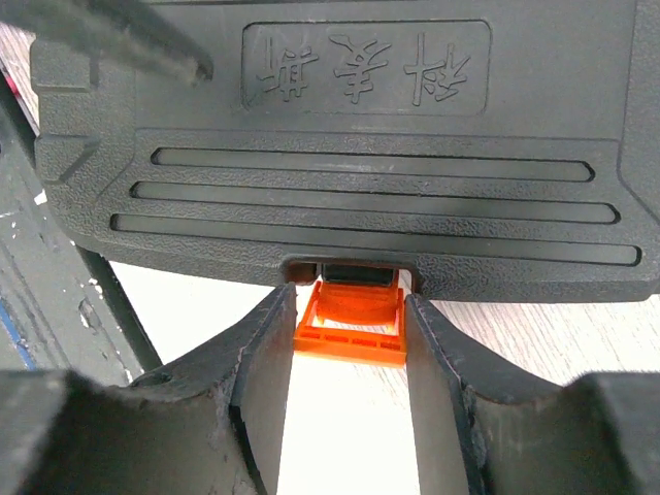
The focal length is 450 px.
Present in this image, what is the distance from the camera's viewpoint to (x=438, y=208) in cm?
13.5

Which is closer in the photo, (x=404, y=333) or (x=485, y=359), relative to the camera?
(x=485, y=359)

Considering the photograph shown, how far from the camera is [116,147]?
16.0cm

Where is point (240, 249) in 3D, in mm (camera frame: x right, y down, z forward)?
(-30, 1, 152)

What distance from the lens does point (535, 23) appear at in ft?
0.407

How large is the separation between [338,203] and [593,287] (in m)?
0.081

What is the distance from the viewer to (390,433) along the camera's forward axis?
21.6 centimetres

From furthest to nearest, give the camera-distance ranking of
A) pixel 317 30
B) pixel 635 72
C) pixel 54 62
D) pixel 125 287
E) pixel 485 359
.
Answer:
pixel 125 287 → pixel 54 62 → pixel 317 30 → pixel 635 72 → pixel 485 359

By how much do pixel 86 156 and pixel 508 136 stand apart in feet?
0.471

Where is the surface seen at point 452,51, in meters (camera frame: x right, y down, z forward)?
(0.037, -0.059, 0.131)

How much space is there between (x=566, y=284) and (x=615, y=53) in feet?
0.220

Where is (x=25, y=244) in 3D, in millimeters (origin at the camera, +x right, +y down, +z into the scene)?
(-165, -1, 252)

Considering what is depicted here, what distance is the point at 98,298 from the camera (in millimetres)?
245

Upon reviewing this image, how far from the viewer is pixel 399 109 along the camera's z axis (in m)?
0.135

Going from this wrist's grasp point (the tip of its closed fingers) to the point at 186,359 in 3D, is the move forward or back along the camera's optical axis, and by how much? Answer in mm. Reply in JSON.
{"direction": "back", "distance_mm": 59}

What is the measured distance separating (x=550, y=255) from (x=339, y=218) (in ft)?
0.214

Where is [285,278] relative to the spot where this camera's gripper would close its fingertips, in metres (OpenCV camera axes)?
(-0.022, -0.007, 0.002)

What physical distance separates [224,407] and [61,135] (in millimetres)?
142

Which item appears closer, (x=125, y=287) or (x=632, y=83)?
(x=632, y=83)

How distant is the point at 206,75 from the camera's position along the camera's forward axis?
0.147 meters

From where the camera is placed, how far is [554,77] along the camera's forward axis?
0.124 m

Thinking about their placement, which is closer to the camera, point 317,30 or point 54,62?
point 317,30

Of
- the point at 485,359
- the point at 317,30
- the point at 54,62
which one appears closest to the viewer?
the point at 485,359

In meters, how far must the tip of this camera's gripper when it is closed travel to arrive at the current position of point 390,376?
0.082

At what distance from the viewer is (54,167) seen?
0.546 feet

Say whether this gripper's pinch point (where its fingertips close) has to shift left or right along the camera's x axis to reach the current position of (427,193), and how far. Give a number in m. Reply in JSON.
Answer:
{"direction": "right", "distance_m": 0.023}

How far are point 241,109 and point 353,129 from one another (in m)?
0.038
